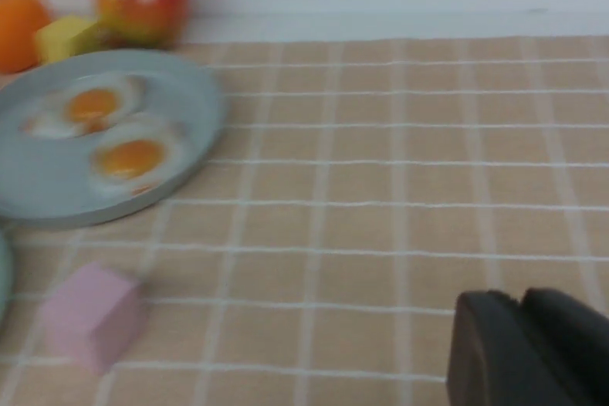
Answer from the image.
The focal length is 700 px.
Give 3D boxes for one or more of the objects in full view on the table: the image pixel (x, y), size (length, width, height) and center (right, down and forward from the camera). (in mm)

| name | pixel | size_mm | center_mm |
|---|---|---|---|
| pink block | [91, 318] | [39, 35, 34] | [-104, 61, 344] |

